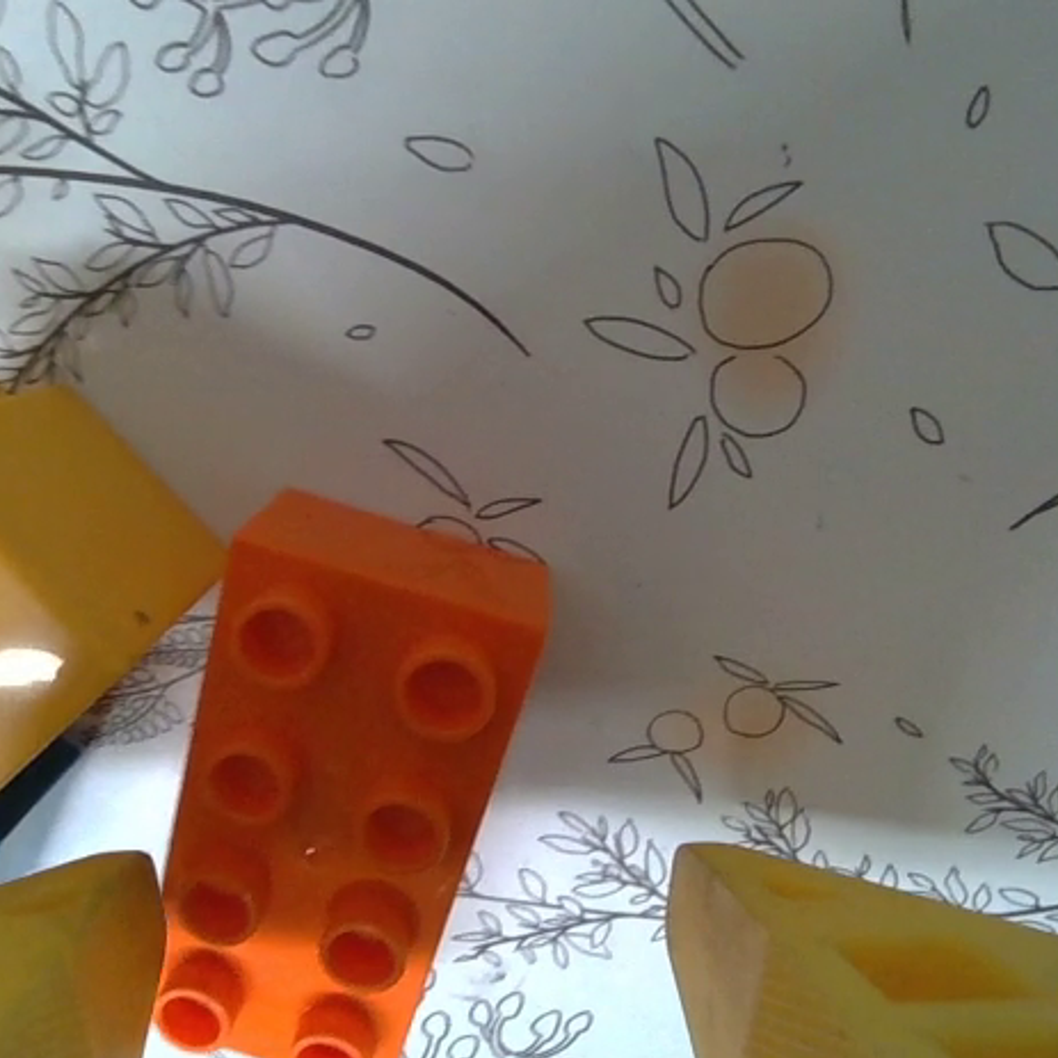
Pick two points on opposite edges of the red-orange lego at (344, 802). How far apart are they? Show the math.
Real size ≈ 3.1 cm
Edges: (189, 757), (474, 840)
Apparent size = √((474 - 189)² + (840 - 757)²) = 297 px
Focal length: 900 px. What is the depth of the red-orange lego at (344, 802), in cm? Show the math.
Distance from the camera = focal length × real size / apparent size = 900 × 3.1 / 297 = 9.4 cm
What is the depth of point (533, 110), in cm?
8.7
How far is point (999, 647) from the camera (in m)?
0.096
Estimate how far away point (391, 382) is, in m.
0.097
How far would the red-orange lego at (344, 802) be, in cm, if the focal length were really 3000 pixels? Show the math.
Distance from the camera = focal length × real size / apparent size = 3000 × 3.1 / 297 = 31.3 cm
